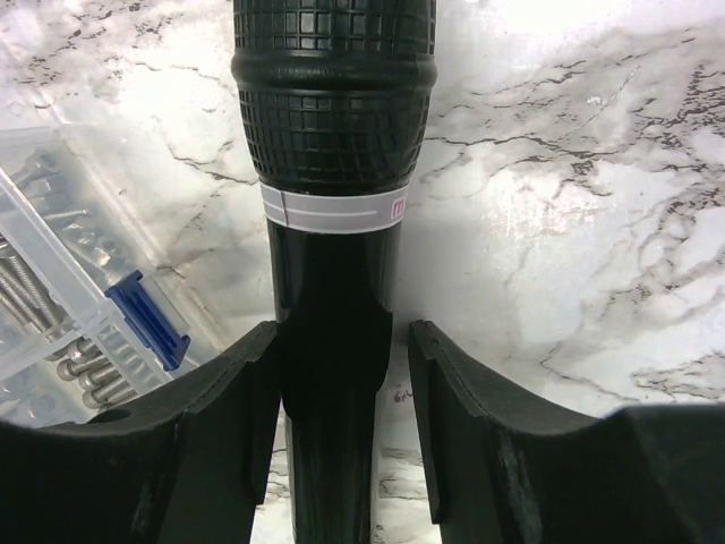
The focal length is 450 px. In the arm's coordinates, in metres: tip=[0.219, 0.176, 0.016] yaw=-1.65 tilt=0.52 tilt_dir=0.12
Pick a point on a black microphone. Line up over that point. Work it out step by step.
Black microphone: pixel (335, 74)
Where the gripper would land: (347, 333)
Error right in the image: about 0.006 m (measured parallel to the ground, though from here the point appears left of the landing spot)
Error up in the image: about 0.077 m
Image right, in the arm's axes = (cos(yaw), sin(yaw)) = (cos(-1.65), sin(-1.65)) = (-0.079, -0.997)
Image up, in the arm's axes = (-sin(yaw), cos(yaw)) = (0.997, -0.079)
Move = error right * image right + error up * image up = 0.006 * (-0.079, -0.997) + 0.077 * (0.997, -0.079) = (0.076, -0.012) m
New position = tip + move = (0.219, 0.176) + (0.076, -0.012) = (0.295, 0.164) m
Distance to move = sqrt(0.076^2 + (-0.012)^2) = 0.077 m
Lined up before the move (within 0.02 m)? 0.077 >= 0.02, so no
